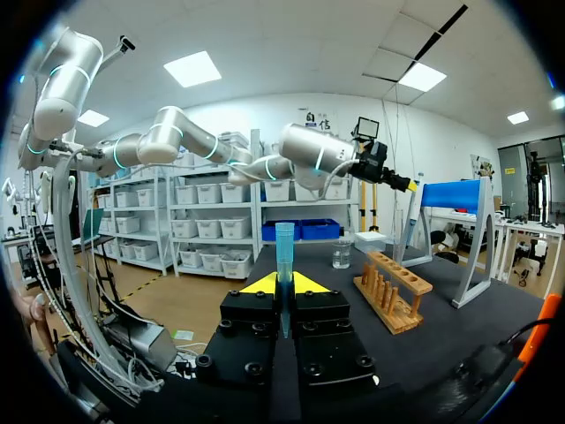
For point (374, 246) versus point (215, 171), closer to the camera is point (374, 246).
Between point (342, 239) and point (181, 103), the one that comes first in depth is point (342, 239).
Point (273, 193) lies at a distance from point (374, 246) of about 4.7 ft.
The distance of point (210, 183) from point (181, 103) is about 5.1 ft.
